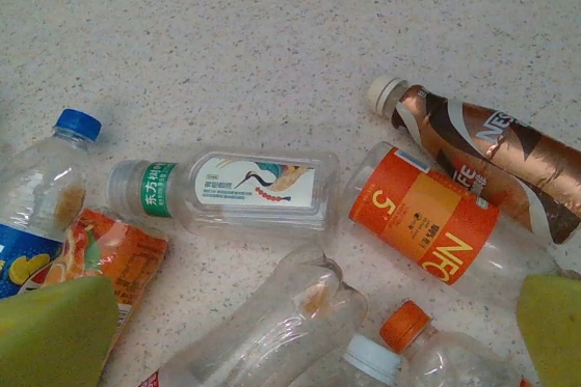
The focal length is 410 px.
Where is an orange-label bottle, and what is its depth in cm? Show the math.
Position in the image: (422, 213)
Endpoints: (368, 179), (479, 250)
Apparent size = sqrt((479 - 368)^2 + (250 - 179)^2) = 132 px
Physical size: about 7.5 cm
Depth = focal length * physical size / apparent size = 410 * 7.5 / 132 = 23.3 cm
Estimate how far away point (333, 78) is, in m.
0.349
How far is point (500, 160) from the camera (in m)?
0.250
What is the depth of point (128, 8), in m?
0.408
